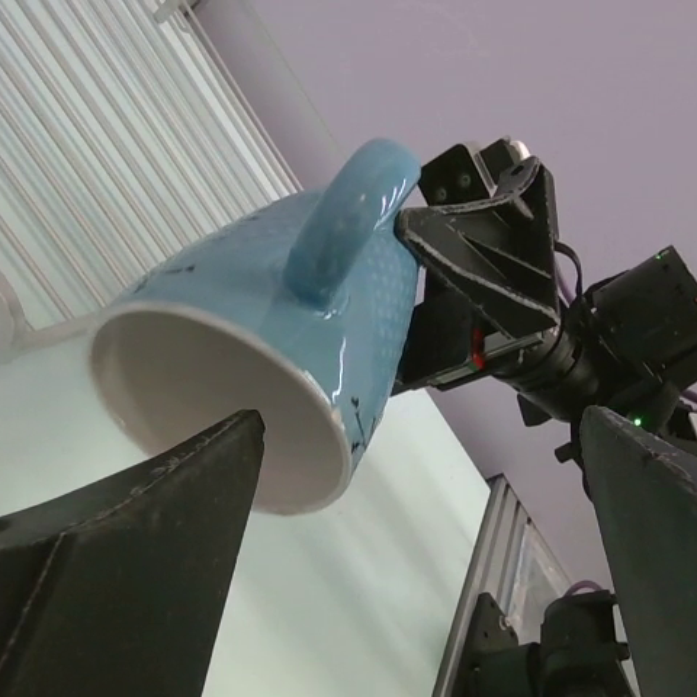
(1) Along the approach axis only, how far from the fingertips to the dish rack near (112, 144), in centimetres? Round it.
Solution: 32 centimetres.
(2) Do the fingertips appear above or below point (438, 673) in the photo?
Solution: Above.
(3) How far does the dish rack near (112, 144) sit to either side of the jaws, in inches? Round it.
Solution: Left 10 inches.
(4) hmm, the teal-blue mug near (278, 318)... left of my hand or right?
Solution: Left.
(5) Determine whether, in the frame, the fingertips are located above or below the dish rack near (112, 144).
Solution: Below.
